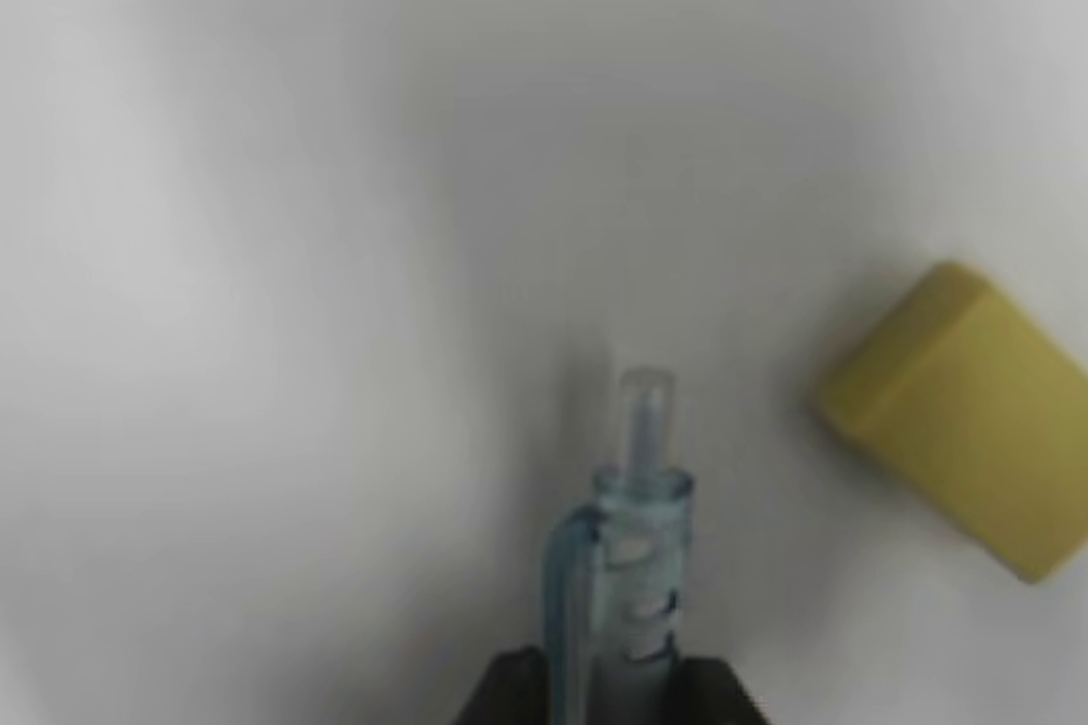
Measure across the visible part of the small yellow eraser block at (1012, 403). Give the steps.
Physical size ~ 2.0 cm
Endpoints: (925, 493), (1062, 352)
Apparent size = sqrt((1062 - 925)**2 + (493 - 352)**2) = 197 px
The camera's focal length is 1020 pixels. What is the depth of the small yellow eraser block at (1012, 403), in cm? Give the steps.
Distance = focal length * physical size / apparent size = 1020 * 2.0 / 197 = 10.4 cm
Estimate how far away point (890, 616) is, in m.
0.131
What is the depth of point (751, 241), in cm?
10.8
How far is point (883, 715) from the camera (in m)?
0.138
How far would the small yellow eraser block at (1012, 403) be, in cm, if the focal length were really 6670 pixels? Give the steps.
Distance = focal length * physical size / apparent size = 6670 * 2.0 / 197 = 67.7 cm
